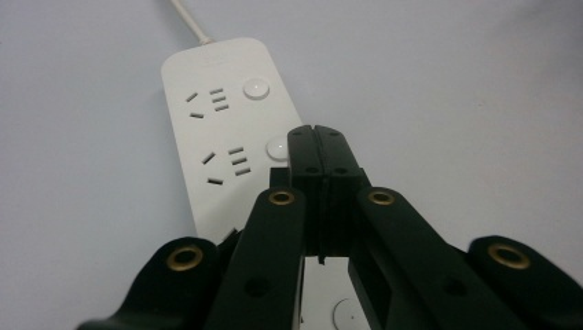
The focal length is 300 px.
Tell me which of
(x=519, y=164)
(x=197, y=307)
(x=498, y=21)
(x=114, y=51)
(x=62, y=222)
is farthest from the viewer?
(x=498, y=21)

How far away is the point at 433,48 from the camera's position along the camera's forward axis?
0.240 meters

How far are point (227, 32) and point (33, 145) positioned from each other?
157mm

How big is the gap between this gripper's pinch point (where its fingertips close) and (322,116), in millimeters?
103

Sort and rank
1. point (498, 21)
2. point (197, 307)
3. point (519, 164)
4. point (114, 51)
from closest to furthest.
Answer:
point (197, 307)
point (519, 164)
point (114, 51)
point (498, 21)

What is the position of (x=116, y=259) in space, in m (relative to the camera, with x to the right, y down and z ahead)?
(-0.094, 0.050, 0.158)

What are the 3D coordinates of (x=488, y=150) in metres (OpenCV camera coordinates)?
(0.131, -0.010, 0.196)

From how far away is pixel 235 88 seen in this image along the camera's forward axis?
0.177 meters

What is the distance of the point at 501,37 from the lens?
0.812 feet

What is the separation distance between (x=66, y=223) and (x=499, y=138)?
0.275 metres

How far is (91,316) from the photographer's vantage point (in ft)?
0.476

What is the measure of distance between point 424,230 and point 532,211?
16.5 cm

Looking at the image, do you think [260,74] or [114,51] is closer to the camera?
[260,74]

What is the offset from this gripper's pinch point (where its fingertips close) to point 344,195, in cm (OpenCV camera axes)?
(1.0, 1.3, -2.6)

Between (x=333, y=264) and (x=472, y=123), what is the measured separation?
150 mm

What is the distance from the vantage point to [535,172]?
18.9cm

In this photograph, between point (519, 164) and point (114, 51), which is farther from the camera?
point (114, 51)

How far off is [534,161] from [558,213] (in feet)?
0.116

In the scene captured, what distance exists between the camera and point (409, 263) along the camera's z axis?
5.3 cm

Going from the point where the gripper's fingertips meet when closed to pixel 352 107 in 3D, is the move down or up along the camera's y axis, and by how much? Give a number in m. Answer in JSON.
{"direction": "up", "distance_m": 0.036}

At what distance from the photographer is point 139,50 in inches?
9.08

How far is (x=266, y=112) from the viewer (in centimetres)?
17.0

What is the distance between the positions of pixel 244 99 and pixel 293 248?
0.425 ft

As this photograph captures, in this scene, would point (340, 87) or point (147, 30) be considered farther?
point (147, 30)

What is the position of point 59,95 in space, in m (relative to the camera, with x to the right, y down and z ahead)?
(-0.164, -0.049, 0.209)

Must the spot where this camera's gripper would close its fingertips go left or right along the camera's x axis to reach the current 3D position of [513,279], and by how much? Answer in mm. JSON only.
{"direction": "right", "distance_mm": 34}

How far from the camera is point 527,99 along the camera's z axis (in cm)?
21.7
